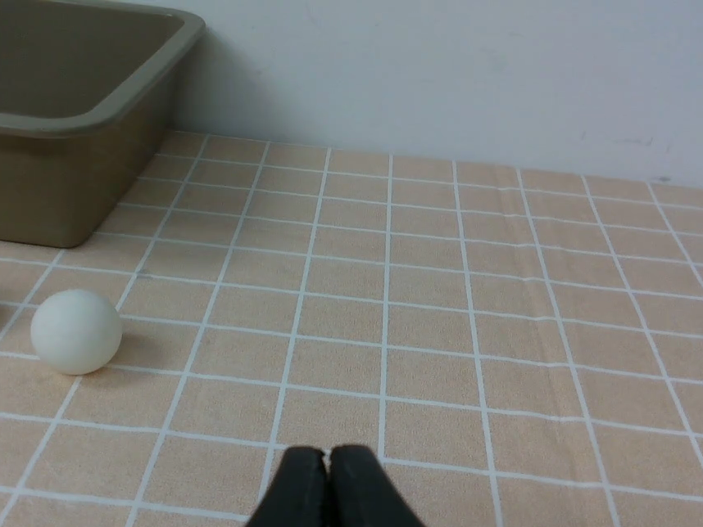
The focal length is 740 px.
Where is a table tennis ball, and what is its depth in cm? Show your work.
Location: (77, 324)
Edge pixels: (30, 332), (121, 332)
Apparent span = 121 - 30 = 91 px
Physical span: about 3.9 cm
Distance = focal length * physical span / apparent span = 740 * 3.9 / 91 = 31.7 cm
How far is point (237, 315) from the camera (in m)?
0.399
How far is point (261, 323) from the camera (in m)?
0.393
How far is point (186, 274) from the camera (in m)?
0.427
